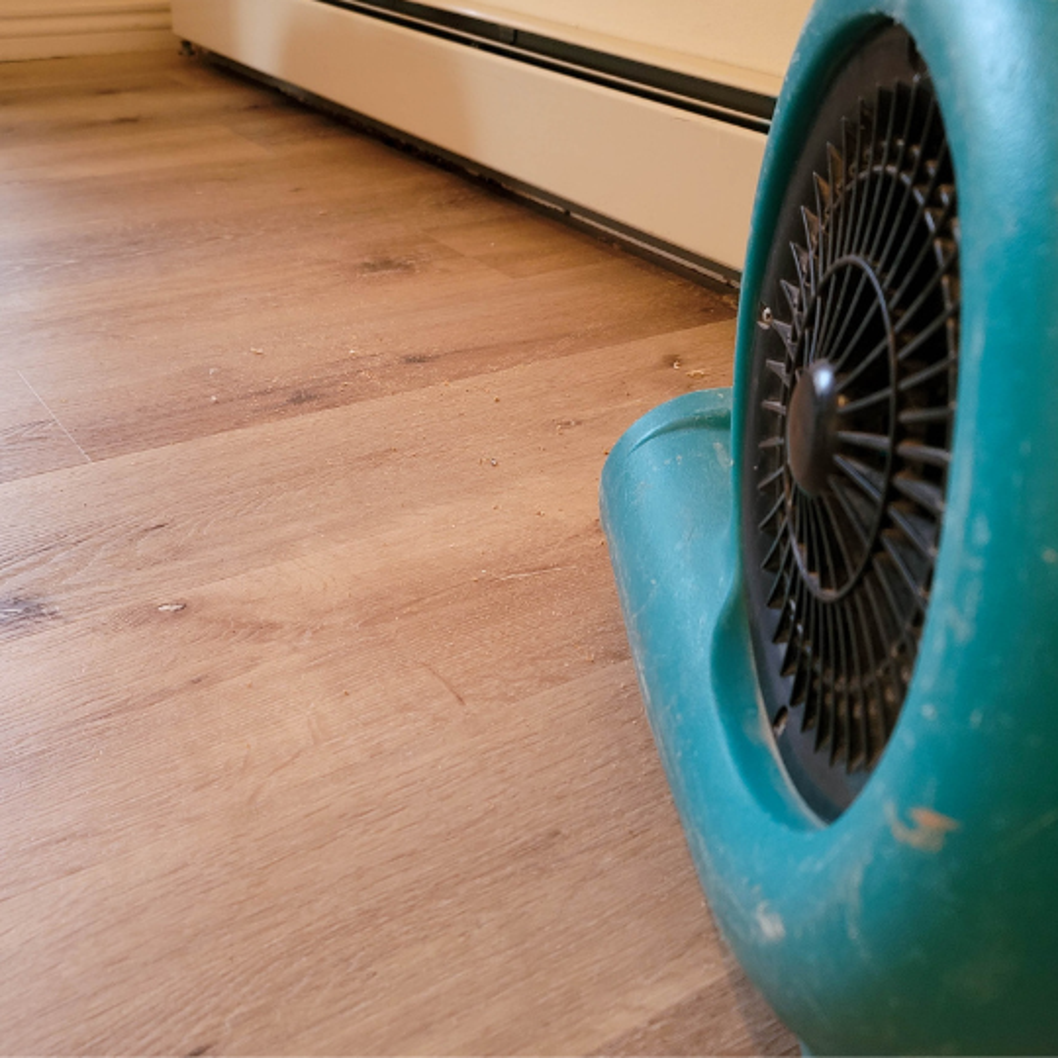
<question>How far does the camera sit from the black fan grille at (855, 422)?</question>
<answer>roughly 62.4 centimeters</answer>
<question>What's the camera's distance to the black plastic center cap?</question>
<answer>roughly 64.6 centimeters</answer>
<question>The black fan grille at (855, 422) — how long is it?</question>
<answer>roughly 26.3 centimeters</answer>
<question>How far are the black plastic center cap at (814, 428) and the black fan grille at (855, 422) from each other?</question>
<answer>roughly 2.4 centimeters</answer>
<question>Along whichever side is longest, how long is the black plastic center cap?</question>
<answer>roughly 4.6 centimeters</answer>
